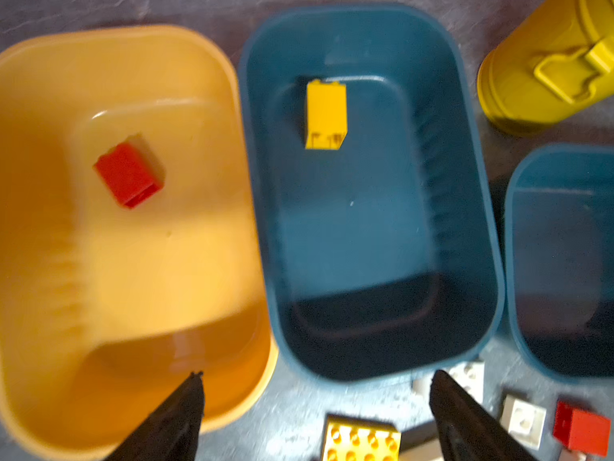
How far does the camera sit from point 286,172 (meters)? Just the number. 0.243
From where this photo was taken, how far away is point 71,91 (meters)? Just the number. 0.210
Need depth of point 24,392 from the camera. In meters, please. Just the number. 0.169
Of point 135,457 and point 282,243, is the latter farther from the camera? yes
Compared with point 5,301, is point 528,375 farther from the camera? yes
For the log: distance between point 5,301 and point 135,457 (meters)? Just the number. 0.178
